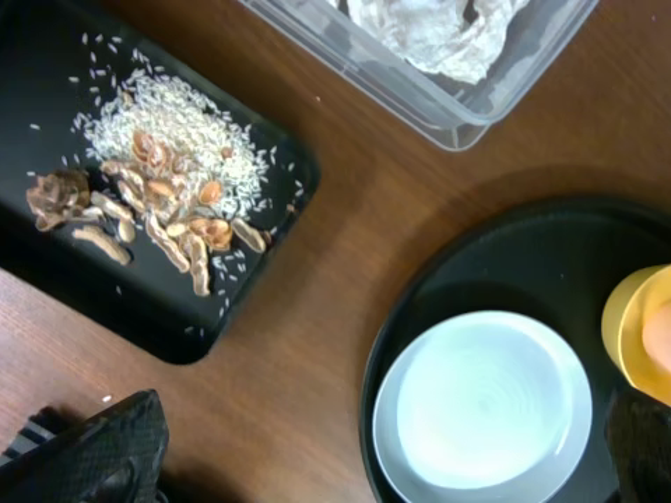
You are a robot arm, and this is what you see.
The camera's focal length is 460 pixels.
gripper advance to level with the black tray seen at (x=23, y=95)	27.5 centimetres
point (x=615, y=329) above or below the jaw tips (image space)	above
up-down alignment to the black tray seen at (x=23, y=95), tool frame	up: 3.1 centimetres
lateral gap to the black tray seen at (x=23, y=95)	left: 26.9 centimetres
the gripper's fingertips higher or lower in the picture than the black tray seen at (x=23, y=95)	lower
